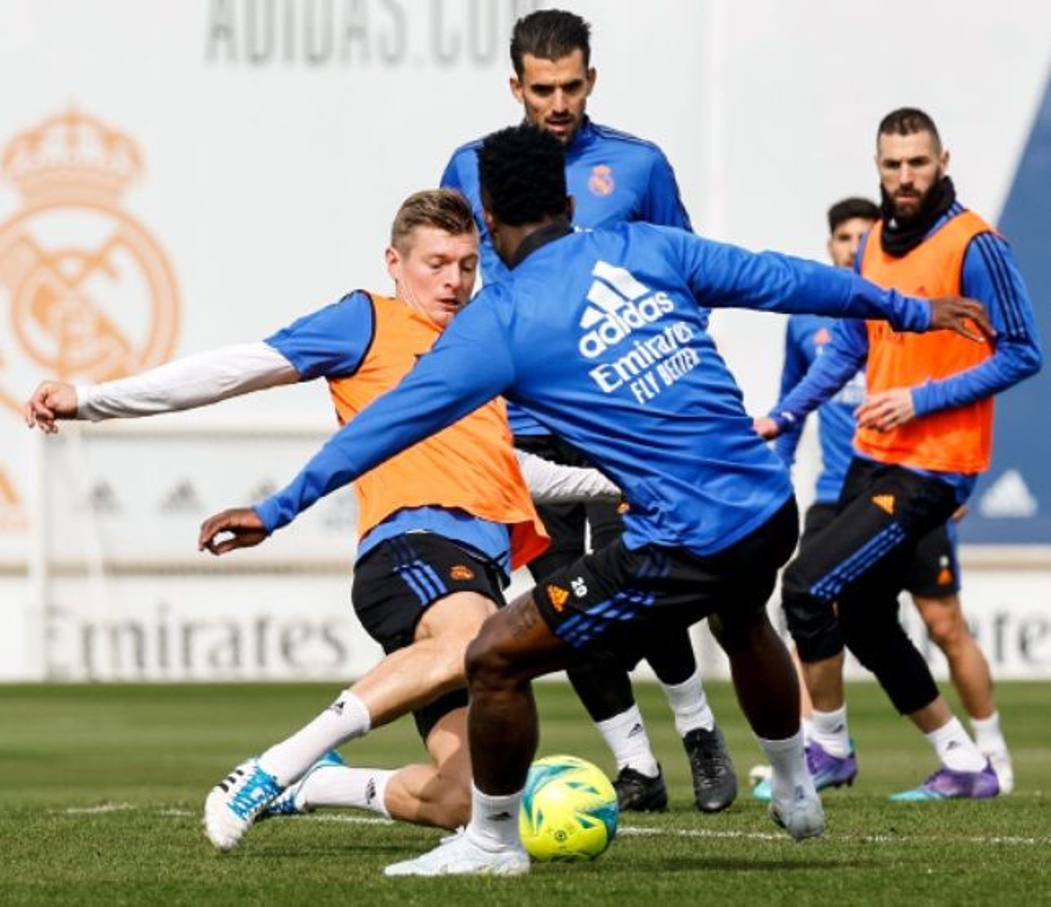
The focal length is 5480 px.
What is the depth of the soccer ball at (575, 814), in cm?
1573.8
